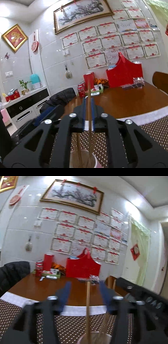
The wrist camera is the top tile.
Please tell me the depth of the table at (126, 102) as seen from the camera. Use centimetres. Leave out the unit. 46.2
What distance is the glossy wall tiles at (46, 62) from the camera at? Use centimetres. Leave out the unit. 124.1
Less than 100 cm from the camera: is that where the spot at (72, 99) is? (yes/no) yes
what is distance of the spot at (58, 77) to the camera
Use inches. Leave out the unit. 48.6
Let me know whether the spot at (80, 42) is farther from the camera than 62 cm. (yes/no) yes
